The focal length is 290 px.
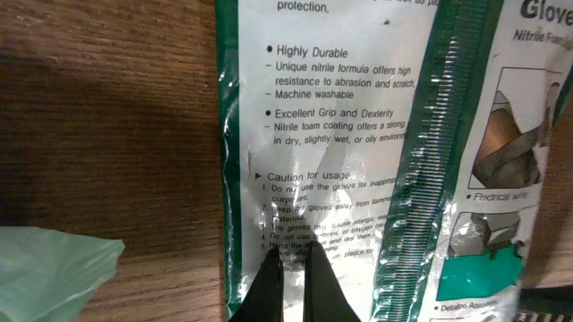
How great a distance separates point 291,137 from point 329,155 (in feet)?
0.042

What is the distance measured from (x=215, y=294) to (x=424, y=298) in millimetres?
78

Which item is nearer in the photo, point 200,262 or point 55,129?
point 55,129

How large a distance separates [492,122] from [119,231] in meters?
0.118

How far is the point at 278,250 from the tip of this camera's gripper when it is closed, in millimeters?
8

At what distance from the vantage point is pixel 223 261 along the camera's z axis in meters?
0.095

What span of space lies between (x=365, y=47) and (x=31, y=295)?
109mm

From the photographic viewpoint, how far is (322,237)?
9.2cm

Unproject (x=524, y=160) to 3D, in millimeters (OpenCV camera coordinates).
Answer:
(81, 0, 99)

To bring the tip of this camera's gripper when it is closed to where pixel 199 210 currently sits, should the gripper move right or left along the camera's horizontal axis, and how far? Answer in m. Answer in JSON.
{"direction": "left", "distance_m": 0.025}

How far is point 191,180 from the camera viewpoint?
8.3cm

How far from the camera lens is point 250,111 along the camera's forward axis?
7.7 cm

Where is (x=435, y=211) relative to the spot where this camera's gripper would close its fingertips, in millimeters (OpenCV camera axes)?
(52, -17, 4)

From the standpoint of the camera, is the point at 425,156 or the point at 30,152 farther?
the point at 425,156

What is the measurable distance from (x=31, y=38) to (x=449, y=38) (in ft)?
0.341

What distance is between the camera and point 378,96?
0.082 m

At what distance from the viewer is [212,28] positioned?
0.239 ft

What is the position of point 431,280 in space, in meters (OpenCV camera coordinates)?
(0.054, 0.044, 0.108)

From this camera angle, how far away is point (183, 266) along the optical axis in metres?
0.091

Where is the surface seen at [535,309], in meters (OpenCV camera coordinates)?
(0.115, 0.068, 0.133)

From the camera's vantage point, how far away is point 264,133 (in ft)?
0.259

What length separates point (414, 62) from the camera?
0.082 metres

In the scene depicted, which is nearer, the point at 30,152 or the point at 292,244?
the point at 30,152

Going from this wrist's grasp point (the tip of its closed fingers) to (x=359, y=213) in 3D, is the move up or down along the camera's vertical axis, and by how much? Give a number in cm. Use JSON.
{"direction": "up", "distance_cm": 1.7}

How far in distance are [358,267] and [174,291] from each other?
0.202ft
